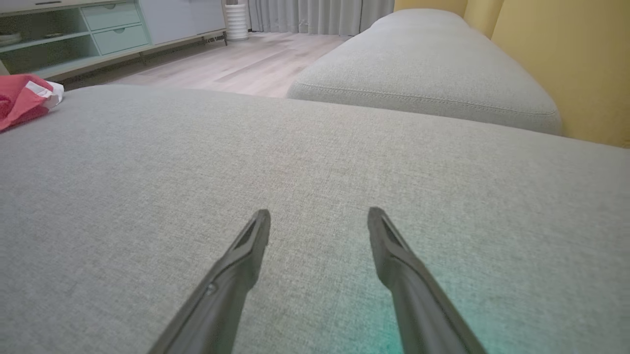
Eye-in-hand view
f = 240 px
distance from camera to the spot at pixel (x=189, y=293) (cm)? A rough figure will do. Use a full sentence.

The estimated depth of the spot at pixel (x=189, y=293) from the camera is 11 cm.

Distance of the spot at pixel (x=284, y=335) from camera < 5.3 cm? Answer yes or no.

No.

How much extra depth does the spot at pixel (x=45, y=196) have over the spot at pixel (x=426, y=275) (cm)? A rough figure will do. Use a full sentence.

Behind the spot at pixel (x=426, y=275), at a greater camera distance, sits the spot at pixel (x=45, y=196), by 9 cm.

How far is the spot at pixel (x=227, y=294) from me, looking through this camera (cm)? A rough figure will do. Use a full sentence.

Measured from the camera, the spot at pixel (x=227, y=294) is 7 cm away.

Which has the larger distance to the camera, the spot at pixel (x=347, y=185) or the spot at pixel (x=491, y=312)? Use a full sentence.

Measured from the camera, the farther of the spot at pixel (x=347, y=185) and the spot at pixel (x=491, y=312) is the spot at pixel (x=347, y=185).

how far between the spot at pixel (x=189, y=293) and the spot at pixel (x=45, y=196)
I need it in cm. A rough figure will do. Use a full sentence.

The 3D distance between the spot at pixel (x=189, y=293) and the spot at pixel (x=45, y=196) comes to 16 cm.

